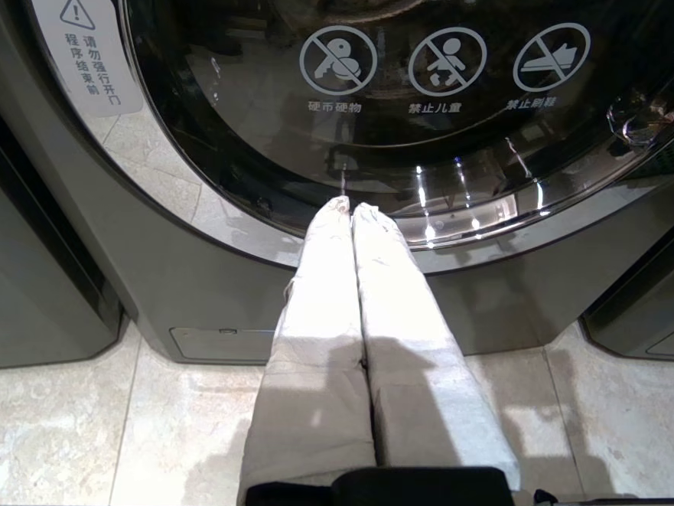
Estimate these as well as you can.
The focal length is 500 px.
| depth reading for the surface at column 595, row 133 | 0.43 m |
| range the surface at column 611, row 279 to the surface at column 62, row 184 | 0.63 m |
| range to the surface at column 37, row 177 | 0.51 m |
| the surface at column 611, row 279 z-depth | 0.65 m |
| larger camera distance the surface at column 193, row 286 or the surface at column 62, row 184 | the surface at column 193, row 286 |
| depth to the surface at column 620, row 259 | 0.60 m |
